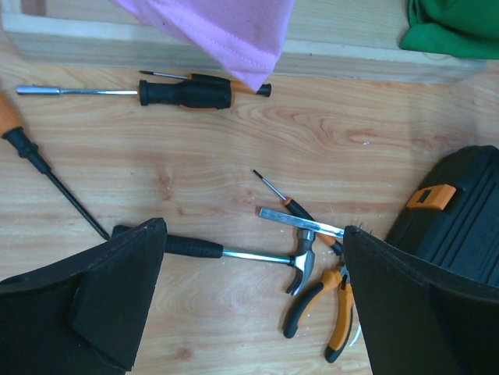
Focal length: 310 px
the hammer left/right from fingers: left: 0.064 m
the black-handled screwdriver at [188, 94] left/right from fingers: left: 0.069 m
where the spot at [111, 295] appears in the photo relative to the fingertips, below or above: below
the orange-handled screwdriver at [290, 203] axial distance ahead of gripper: 0.131 m
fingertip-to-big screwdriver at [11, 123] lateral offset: left: 0.206 m
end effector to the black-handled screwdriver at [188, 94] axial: 0.183 m
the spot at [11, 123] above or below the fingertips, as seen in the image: above
